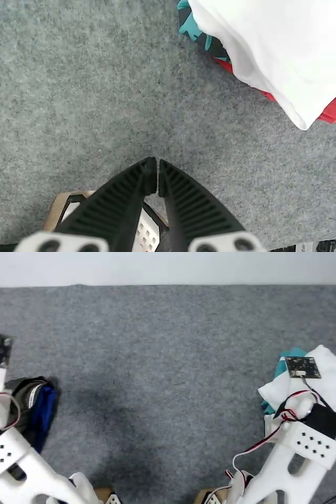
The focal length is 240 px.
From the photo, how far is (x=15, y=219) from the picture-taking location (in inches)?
9.69

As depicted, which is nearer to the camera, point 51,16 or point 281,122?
point 51,16

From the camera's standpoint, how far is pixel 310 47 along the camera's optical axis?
154mm

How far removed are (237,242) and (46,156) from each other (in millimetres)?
211

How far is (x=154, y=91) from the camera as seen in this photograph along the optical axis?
0.22 meters

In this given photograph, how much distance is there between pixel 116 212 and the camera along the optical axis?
0.09 metres

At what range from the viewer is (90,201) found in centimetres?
9.3

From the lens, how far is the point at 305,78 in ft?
0.52

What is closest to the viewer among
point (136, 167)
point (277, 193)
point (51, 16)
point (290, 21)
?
point (136, 167)

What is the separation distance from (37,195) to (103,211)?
191mm

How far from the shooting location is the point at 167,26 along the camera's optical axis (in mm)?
205

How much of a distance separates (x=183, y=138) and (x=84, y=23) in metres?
0.13

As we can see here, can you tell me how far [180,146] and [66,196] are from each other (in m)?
0.13

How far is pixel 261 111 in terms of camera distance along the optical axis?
232mm

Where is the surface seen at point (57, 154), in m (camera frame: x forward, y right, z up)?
(0.230, -0.112, -0.027)

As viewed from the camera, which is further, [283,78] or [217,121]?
[217,121]

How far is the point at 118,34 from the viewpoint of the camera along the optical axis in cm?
20.4

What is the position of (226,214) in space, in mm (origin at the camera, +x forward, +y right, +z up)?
(89, 20, -33)

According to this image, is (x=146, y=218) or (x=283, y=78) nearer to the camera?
(x=283, y=78)

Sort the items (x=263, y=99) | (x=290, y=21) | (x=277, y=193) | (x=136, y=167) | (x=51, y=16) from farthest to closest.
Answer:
(x=277, y=193) > (x=263, y=99) > (x=51, y=16) > (x=290, y=21) > (x=136, y=167)

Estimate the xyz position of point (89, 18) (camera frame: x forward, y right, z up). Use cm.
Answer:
(19.9, -7.0, 9.1)

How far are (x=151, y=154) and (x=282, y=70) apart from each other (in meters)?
0.14

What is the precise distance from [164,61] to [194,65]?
2.6cm
